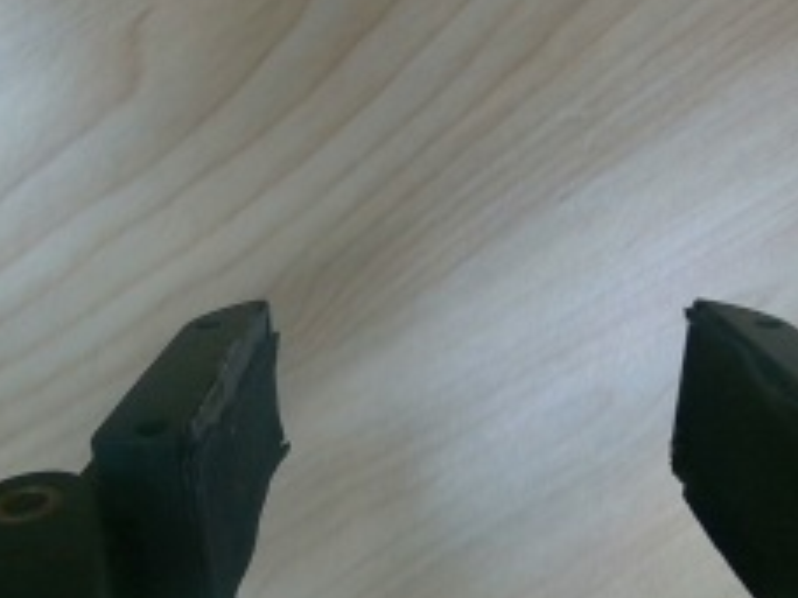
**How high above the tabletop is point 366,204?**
0.0 centimeters.

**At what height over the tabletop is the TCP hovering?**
7.8 centimeters.

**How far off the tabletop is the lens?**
18.3 centimeters.

